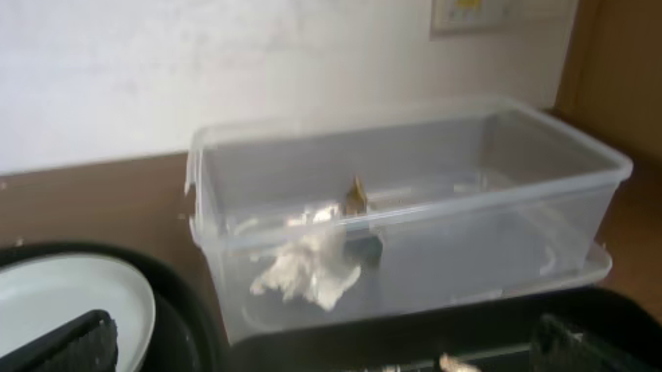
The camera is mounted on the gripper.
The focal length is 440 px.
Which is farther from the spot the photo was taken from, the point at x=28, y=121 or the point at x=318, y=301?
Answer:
The point at x=28, y=121.
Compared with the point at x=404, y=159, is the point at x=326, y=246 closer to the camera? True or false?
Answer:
True.
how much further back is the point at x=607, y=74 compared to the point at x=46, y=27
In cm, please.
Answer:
About 16.6 centimetres.
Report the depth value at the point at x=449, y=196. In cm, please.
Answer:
About 50.3 centimetres.
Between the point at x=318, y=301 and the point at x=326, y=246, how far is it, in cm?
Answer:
About 5.2 centimetres.
